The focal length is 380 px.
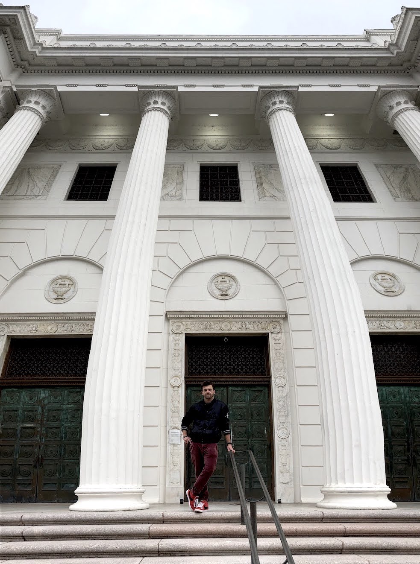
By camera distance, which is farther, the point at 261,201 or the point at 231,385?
the point at 261,201

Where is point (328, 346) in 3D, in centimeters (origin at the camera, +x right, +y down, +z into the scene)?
(183, 101, 594)

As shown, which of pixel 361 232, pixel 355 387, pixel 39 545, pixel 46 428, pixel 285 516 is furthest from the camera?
pixel 361 232

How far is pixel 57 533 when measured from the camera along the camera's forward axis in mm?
3980

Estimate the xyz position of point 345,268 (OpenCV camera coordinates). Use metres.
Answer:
(2.31, -0.23, 6.55)

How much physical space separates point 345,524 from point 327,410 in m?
1.58

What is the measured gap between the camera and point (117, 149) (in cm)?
1156

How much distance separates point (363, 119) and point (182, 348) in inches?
346

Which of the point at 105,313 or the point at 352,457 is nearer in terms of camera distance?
the point at 352,457

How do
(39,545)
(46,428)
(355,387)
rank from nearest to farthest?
(39,545) < (355,387) < (46,428)

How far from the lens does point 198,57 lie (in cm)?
1039

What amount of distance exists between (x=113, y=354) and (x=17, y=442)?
395 centimetres

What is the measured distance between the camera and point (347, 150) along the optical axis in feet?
37.8

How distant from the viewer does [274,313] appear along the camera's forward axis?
28.3 feet

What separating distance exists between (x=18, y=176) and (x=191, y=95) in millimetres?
5318

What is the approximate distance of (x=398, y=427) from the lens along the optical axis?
26.8 feet

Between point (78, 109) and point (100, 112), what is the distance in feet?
2.01

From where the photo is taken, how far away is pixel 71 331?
8586 mm

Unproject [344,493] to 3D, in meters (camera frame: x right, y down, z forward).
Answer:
(1.74, 2.74, 4.96)

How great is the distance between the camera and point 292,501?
23.7 feet

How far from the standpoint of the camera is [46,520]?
4328 mm

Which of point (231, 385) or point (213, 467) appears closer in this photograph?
point (213, 467)

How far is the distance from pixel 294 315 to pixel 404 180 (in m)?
5.50
